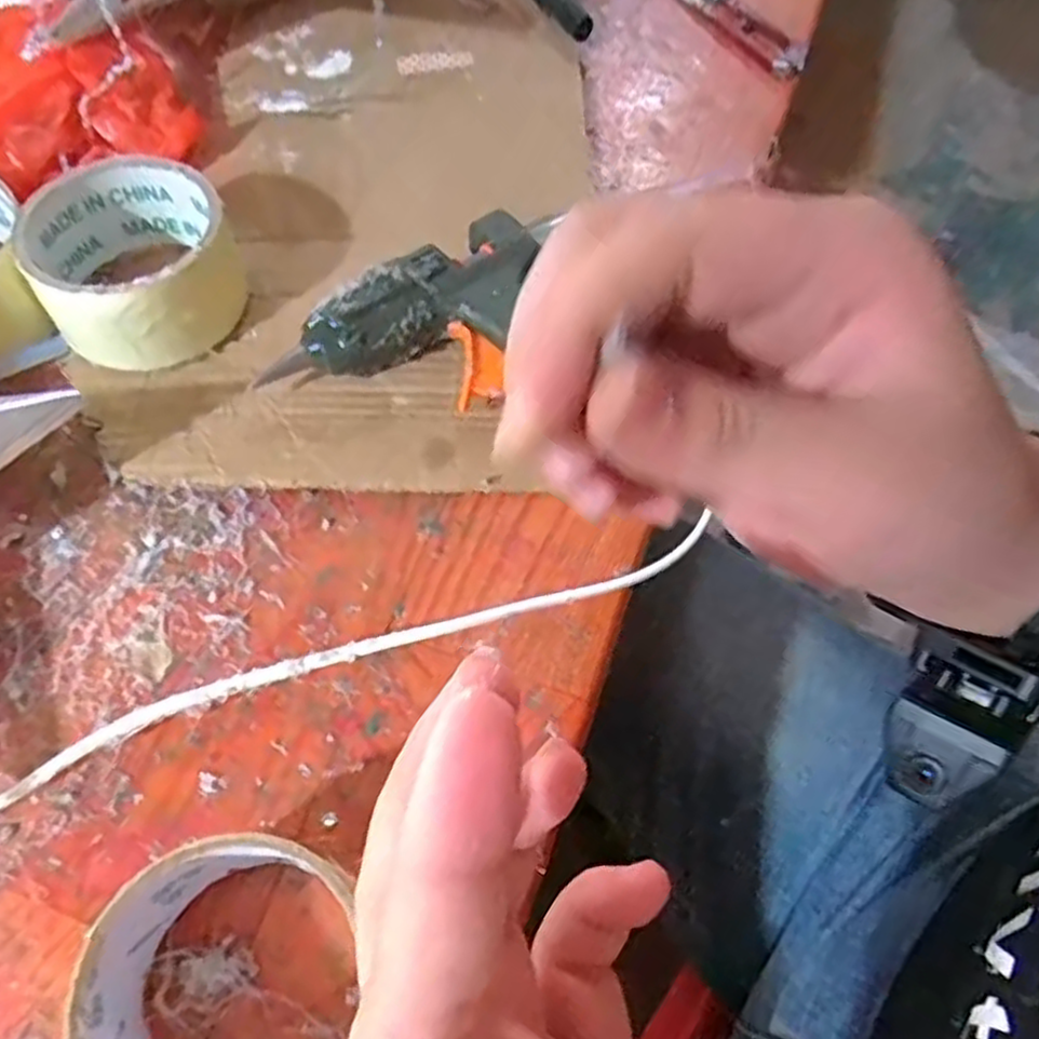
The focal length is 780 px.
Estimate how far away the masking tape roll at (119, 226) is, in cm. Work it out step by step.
Opposite edges: (15, 263), (244, 263)
True span ~ 9.9 cm
Span in pixels = 244 - 15 = 229 px
Distance from the camera = focal length * true span / span in pixels = 780 * 9.9 / 229 = 33.7 cm
